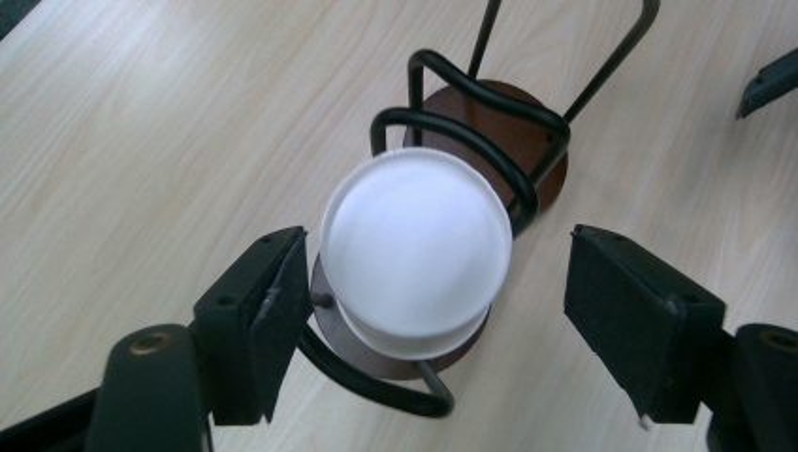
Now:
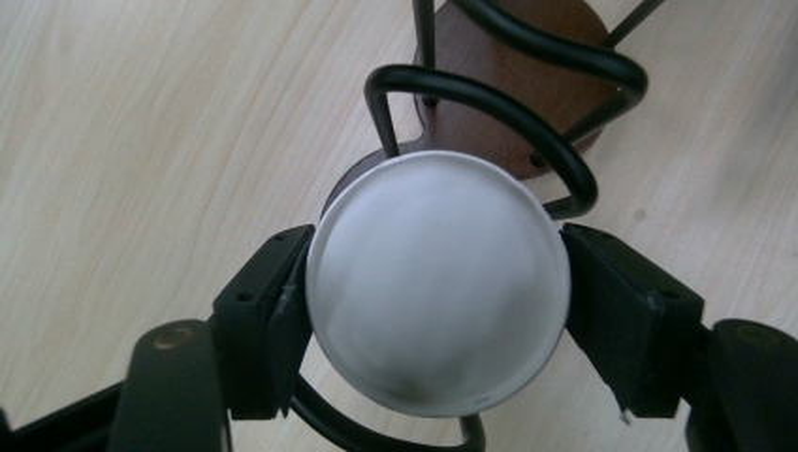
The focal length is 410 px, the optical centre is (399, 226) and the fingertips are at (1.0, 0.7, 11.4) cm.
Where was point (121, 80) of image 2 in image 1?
[158, 137]
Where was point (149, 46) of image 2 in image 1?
[187, 113]
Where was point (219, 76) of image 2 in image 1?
[242, 139]
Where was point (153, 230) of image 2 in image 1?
[162, 263]
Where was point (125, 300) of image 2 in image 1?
[123, 326]
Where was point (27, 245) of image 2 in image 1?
[39, 272]
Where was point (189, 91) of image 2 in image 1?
[214, 149]
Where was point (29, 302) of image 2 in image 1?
[27, 326]
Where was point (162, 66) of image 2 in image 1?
[195, 129]
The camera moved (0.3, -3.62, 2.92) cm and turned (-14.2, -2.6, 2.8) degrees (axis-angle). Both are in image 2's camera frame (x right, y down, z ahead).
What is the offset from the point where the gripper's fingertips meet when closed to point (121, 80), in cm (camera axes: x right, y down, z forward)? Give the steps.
Same point in image 1: (158, 137)
Lens distortion: small
Corrected for the turn = (158, 137) rotated by (14.2, 2.6, -2.8) degrees = (156, 39)
Disparity in y = 39 − 80 = -41 px
Pixels from centre = 39 − 226 = -187 px
Depth = (focal length × move down − pixels from centre × move ahead) / disparity = (410 × (-3.62) − (-187) × 2.92) / (-41) = (-1484.2 − (-546.04)) / (-41) = -938.16 / (-41) = 22.9 cm
Right of the camera ≈ -15.7 cm
Down from the camera ≈ -8.2 cm
From the fingertips = (right, down, depth) − fingertips = (-15.7, -8.2, 22.9) − (1.0, 0.7, 11.4) = (-16.7, -8.9, 11.5) cm
Between the fingers? no
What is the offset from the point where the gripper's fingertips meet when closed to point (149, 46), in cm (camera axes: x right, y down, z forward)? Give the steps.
Same point in image 1: (187, 113)
Lens distortion: small
Corrected for the turn = (187, 113) rotated by (14.2, 2.6, -2.8) degrees = (182, 9)
Disparity in y = 9 − 46 = -37 px
Pixels from centre = 9 − 226 = -217 px
Depth = (focal length × move down − pixels from centre × move ahead) / disparity = (410 × (-3.62) − (-217) × 2.92) / (-37) = (-1484.2 − (-633.64)) / (-37) = -850.56 / (-37) = 23.0 cm
Right of the camera ≈ -14.2 cm
Down from the camera ≈ -10.2 cm
From the fingertips = (right, down, depth) − fingertips = (-14.2, -10.2, 23.0) − (1.0, 0.7, 11.4) = (-15.2, -10.9, 11.6) cm
Between the fingers? no
